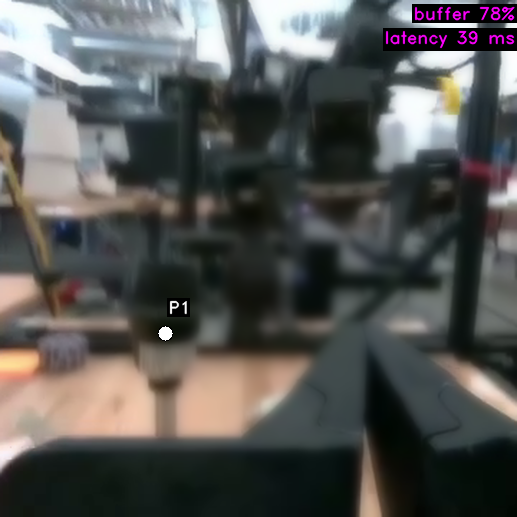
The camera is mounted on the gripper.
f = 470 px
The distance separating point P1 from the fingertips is 16 cm.
